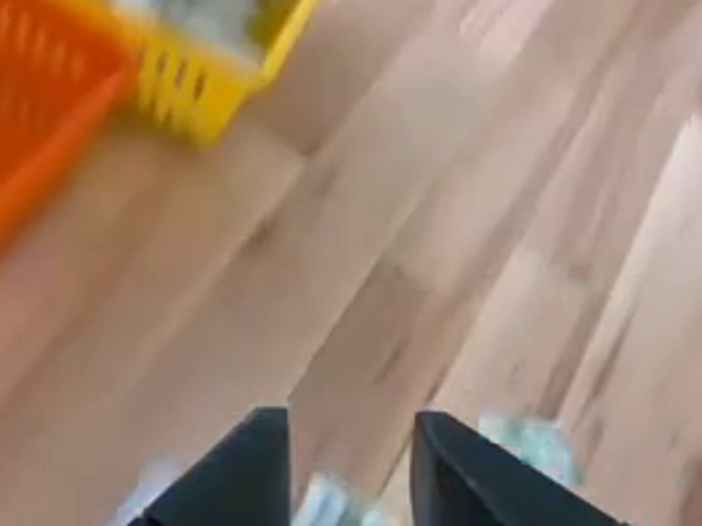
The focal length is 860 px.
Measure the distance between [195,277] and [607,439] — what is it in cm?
16.6

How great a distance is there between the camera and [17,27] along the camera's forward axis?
27.2 centimetres

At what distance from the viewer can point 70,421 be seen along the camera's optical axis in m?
0.257

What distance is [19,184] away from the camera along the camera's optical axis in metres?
0.228

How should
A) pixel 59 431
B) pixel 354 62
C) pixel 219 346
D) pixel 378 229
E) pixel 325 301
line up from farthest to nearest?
pixel 354 62 → pixel 378 229 → pixel 325 301 → pixel 219 346 → pixel 59 431

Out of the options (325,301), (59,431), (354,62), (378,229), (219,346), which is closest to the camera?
(59,431)

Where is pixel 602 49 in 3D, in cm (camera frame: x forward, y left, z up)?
(45.3, -12.5, 10.7)

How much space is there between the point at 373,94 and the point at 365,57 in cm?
2.1

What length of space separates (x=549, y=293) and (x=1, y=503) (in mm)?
223

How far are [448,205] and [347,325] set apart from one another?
78mm

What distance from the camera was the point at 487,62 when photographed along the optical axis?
416mm

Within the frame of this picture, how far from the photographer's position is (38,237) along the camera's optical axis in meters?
0.283

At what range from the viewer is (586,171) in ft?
1.318

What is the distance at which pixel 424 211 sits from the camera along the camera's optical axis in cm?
35.3

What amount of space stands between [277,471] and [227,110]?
0.226 meters

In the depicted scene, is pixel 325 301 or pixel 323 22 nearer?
pixel 325 301

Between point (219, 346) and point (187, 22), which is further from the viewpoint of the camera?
point (187, 22)

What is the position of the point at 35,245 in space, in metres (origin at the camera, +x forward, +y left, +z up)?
(0.281, 0.106, 0.006)

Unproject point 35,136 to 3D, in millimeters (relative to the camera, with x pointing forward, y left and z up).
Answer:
(296, 111, 44)

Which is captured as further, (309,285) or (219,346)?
(309,285)

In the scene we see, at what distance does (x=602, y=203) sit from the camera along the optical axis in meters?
0.395

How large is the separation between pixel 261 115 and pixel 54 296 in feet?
0.385

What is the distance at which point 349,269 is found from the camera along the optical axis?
325mm
